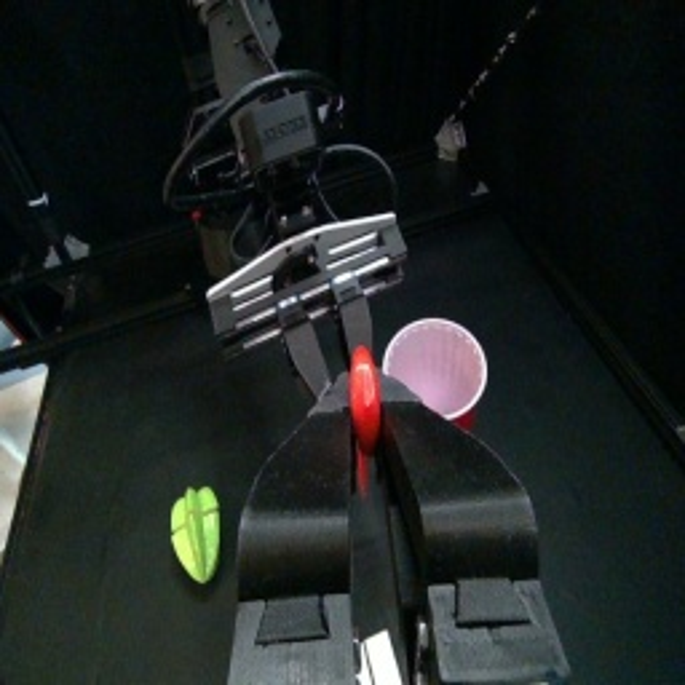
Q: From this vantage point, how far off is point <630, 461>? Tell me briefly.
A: 0.452 m.
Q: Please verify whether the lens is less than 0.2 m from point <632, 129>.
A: No.
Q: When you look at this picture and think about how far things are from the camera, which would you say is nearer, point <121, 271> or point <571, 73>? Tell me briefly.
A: Point <571, 73> is in front.
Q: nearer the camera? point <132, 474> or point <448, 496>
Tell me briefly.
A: It looks like point <448, 496> is nearer.
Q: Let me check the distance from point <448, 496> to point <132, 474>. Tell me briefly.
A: I'd say 0.539 m.
